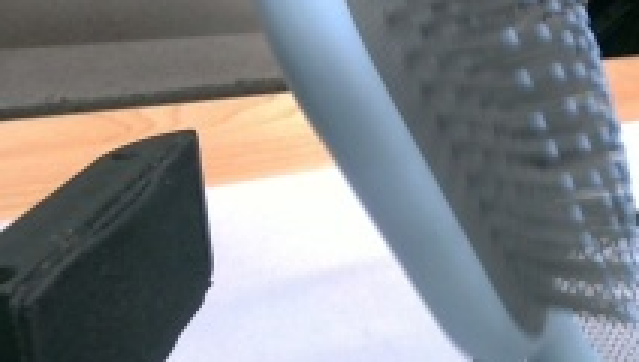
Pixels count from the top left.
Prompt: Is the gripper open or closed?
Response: It looks open.

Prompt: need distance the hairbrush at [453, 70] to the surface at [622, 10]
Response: Approximately 137.8 cm.

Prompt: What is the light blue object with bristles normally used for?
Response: Brushing hair.

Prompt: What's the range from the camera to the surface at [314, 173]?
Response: Approximately 33.4 cm.

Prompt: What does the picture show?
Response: A close-up of a light blue hairbrush with grey bristles beside a black gripper finger, above a white surface with a wooden strip behind it.

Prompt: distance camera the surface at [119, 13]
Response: Approximately 163.5 cm.

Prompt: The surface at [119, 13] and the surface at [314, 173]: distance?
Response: Approximately 143.8 cm.

